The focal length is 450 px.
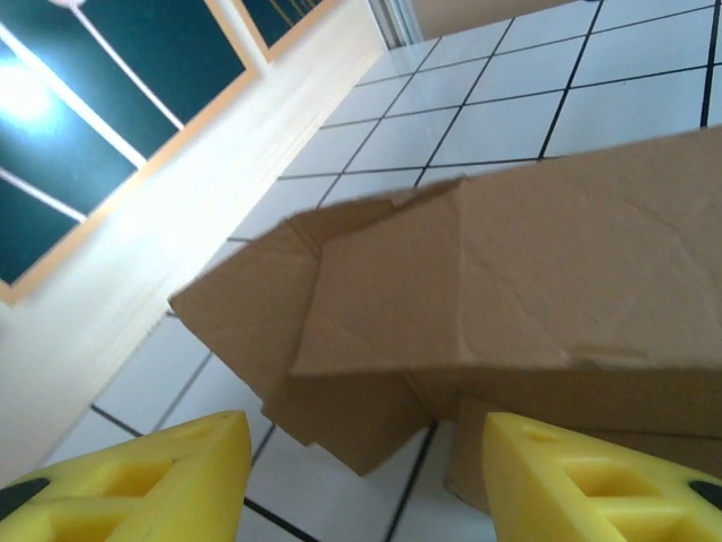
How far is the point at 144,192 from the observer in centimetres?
40.3

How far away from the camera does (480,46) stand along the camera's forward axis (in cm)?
53.3

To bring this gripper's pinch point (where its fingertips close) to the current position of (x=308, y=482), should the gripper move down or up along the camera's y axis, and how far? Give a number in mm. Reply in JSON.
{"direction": "down", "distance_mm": 80}

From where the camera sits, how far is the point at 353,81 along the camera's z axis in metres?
0.619

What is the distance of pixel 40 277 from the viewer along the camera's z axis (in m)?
0.344

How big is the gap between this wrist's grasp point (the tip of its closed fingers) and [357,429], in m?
0.118

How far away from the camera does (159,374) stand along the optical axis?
0.367 metres

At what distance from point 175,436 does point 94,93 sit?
384mm

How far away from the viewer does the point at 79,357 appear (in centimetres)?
37.0

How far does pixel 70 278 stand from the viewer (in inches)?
14.20

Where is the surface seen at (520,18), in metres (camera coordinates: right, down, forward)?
(0.197, -0.310, 0.539)

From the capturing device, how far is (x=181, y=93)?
1.390ft

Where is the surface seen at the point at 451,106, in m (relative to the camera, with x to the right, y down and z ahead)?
(0.096, -0.173, 0.461)

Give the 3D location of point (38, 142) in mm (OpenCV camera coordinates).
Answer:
(-244, -100, 337)

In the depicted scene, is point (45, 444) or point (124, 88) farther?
point (124, 88)

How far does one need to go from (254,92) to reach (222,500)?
1.589 feet

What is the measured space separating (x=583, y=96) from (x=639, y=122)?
0.066m

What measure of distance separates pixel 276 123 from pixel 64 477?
0.500m

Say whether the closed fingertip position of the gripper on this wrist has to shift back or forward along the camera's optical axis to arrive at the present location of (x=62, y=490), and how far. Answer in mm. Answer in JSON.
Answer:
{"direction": "back", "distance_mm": 31}

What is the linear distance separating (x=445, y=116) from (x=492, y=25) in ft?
0.683

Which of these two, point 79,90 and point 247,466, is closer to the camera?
point 247,466

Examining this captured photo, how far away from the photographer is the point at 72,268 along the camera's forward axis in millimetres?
362

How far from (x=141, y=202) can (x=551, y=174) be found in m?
0.382

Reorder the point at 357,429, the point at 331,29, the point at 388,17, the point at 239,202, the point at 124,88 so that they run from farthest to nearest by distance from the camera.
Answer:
the point at 388,17
the point at 331,29
the point at 239,202
the point at 124,88
the point at 357,429

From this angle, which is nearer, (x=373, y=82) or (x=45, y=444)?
(x=45, y=444)

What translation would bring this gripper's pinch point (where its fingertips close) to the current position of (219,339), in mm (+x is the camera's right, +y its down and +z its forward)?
(-49, -12, 58)

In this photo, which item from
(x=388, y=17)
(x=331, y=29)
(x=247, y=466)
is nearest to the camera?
(x=247, y=466)
